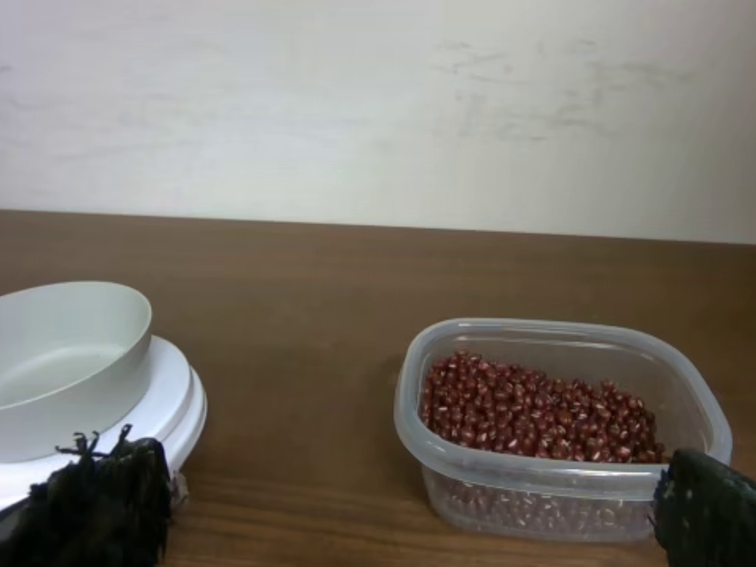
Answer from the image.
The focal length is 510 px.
approach-axis distance from the gripper tips to the bowl located at (35, 377): 0.186 m
side offset from the jaws to the bowl located at (35, 377): left 0.239 m
